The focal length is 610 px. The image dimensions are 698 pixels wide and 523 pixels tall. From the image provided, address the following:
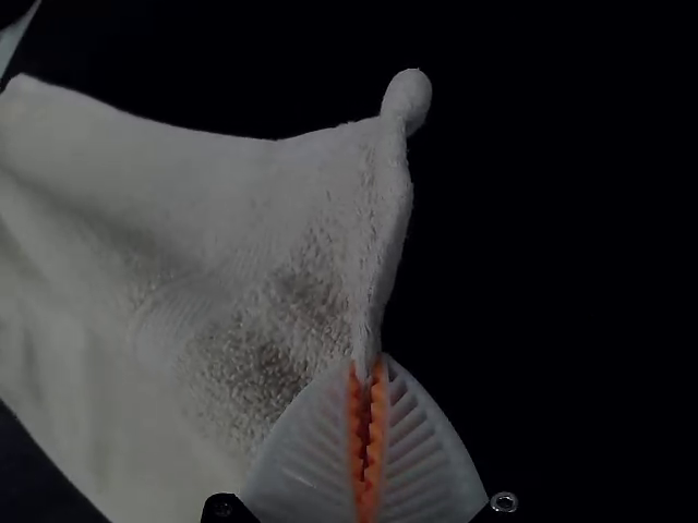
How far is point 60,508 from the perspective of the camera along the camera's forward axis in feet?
1.008
